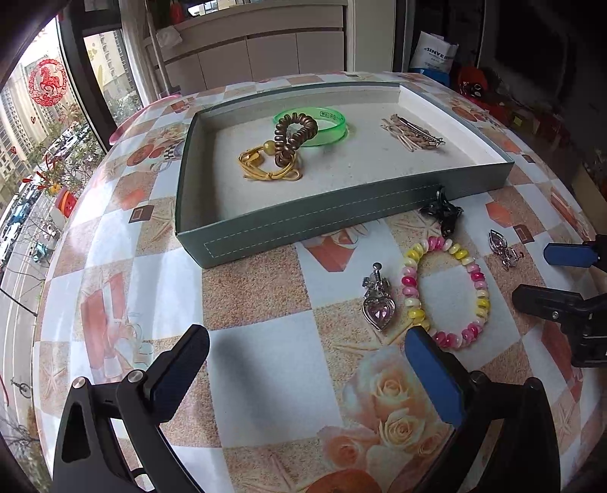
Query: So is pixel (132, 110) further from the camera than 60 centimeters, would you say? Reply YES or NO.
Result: YES
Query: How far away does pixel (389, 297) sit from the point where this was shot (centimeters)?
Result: 12.0 centimeters or so.
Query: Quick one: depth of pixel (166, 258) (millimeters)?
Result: Maybe 147 millimeters.
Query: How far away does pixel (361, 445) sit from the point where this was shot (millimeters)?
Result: I'd say 84 millimeters.
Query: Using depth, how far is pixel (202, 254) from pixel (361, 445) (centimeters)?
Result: My estimate is 13.5 centimeters.
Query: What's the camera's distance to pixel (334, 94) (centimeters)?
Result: 25.3 centimeters, roughly.
